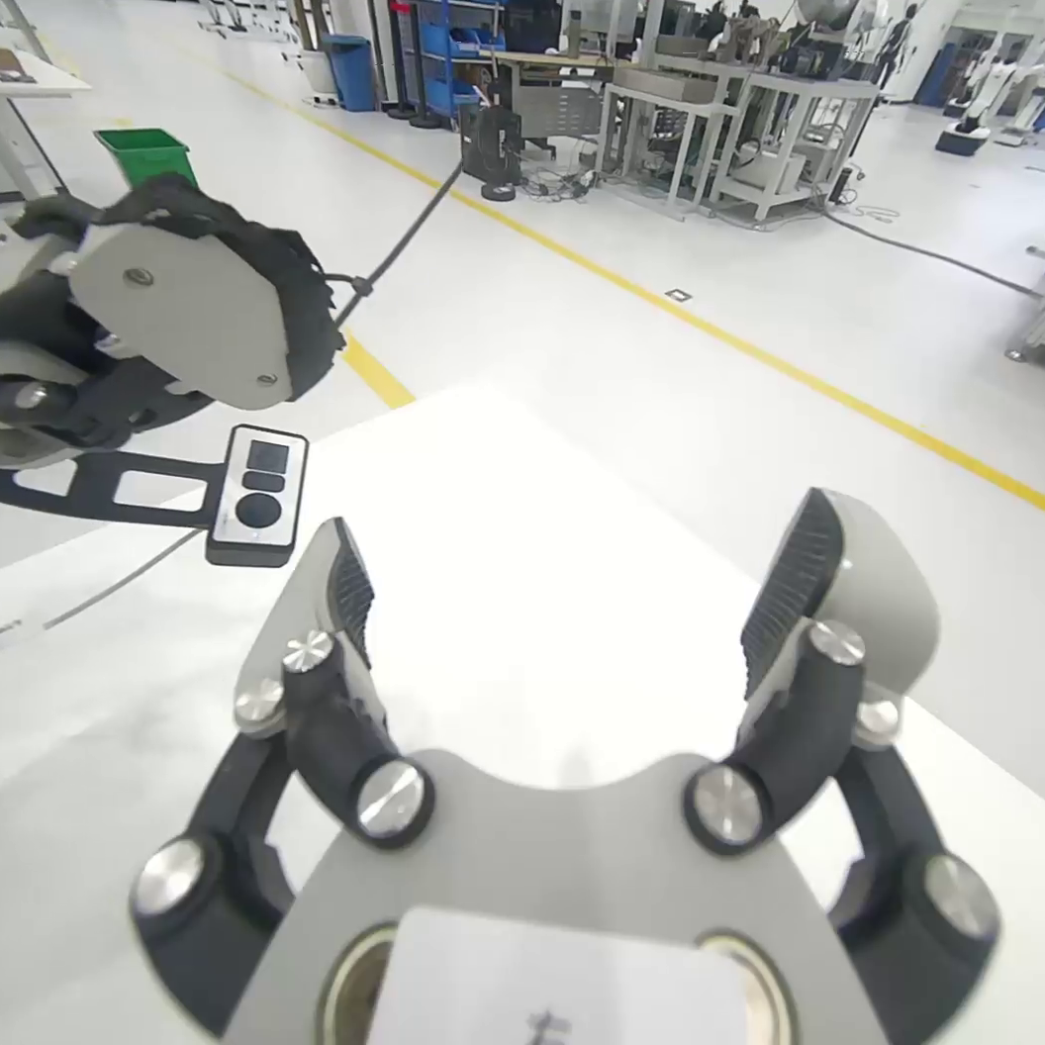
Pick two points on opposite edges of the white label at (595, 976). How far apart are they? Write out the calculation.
Physical size ≈ 3.5 cm
Edges: (385, 976), (742, 976)
Apparent size = 742 - 385 = 357 px
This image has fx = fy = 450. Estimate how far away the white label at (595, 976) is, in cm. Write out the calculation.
Distance from the camera = focal length × physical size / apparent size = 450 × 3.5 / 357 = 4.4 cm
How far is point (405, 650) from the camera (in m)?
0.353
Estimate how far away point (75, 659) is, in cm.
32.1
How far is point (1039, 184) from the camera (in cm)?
471.4
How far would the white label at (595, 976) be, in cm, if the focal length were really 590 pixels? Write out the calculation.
Distance from the camera = focal length × physical size / apparent size = 590 × 3.5 / 357 = 5.8 cm
